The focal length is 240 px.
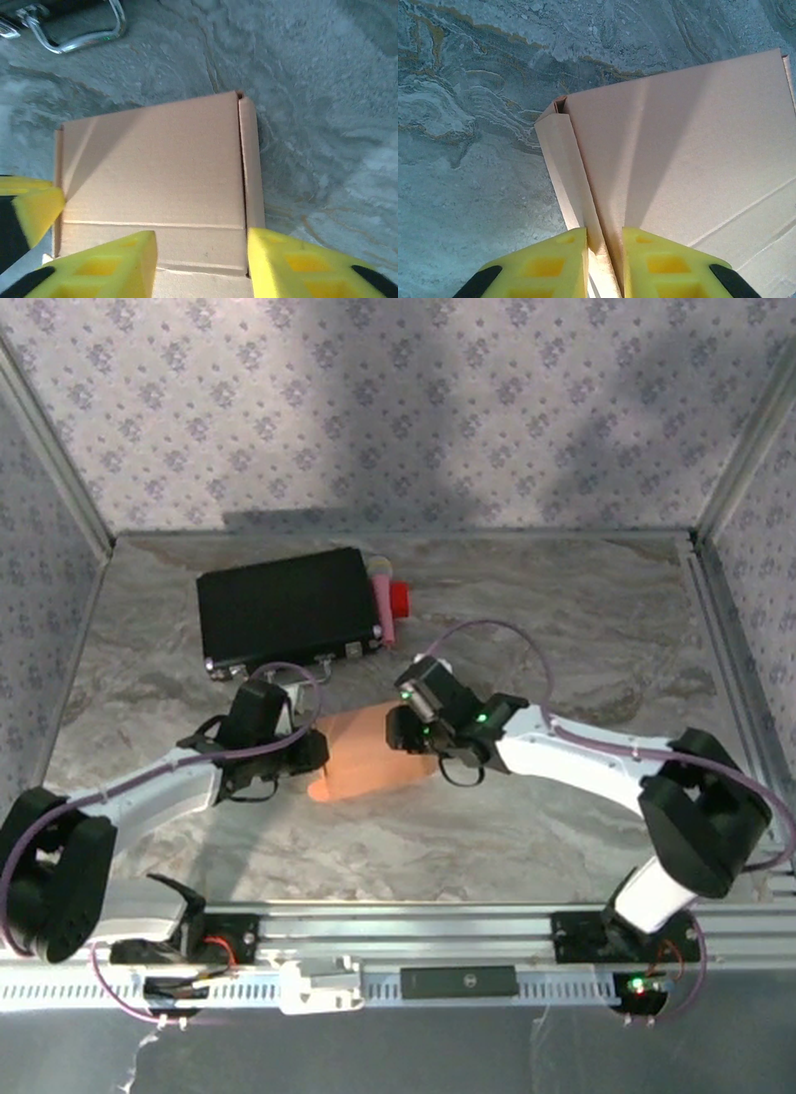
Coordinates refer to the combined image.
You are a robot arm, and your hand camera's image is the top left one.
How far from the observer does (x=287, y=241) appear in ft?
0.257

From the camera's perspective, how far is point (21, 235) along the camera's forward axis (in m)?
0.145

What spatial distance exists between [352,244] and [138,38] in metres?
0.235

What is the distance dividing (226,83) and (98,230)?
0.142m

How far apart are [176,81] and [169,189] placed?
100mm

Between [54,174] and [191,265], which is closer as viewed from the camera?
[191,265]

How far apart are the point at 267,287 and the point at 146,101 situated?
7.06 inches

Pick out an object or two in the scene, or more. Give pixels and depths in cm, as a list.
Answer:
- box (149, 167): 15.5 cm

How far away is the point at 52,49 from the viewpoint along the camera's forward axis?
0.812 feet

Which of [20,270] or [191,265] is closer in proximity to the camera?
[191,265]

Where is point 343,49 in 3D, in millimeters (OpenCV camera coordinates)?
(97, -68, 163)

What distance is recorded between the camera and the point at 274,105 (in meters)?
0.175

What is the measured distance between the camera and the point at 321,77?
6.53 inches

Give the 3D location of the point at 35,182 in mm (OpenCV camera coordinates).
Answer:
(-122, 25, 179)

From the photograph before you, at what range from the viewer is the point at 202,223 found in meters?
0.137

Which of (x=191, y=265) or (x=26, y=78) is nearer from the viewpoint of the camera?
(x=191, y=265)

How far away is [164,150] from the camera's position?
0.153 m

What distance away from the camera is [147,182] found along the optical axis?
0.155 m
